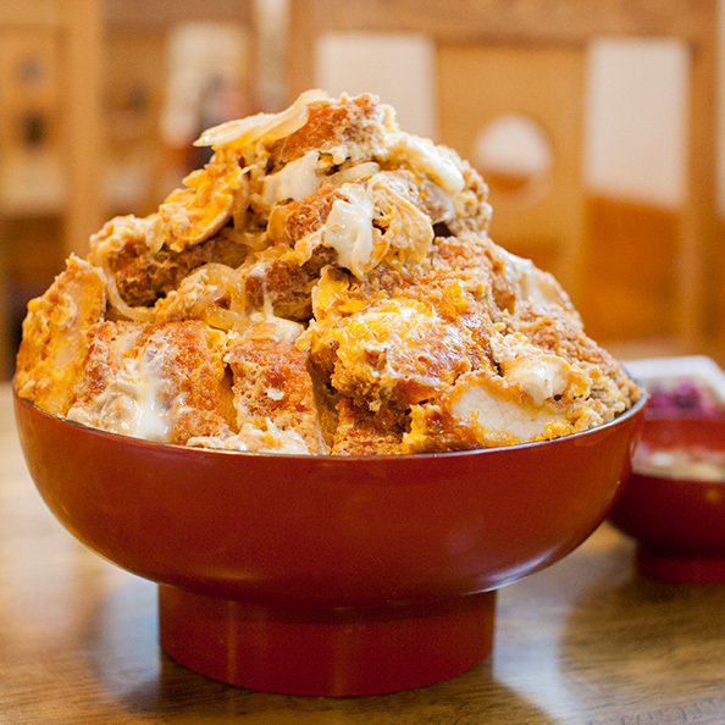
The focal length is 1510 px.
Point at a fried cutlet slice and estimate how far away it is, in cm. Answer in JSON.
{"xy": [153, 382], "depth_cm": 53.4}
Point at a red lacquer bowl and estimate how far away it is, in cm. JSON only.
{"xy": [327, 546], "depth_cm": 50.5}
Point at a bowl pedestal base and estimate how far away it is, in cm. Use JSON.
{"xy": [325, 643], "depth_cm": 54.4}
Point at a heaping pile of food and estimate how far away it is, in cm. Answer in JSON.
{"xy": [317, 306], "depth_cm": 54.2}
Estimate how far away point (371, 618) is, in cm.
54.5
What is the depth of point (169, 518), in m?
0.512
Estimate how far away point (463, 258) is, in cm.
56.8
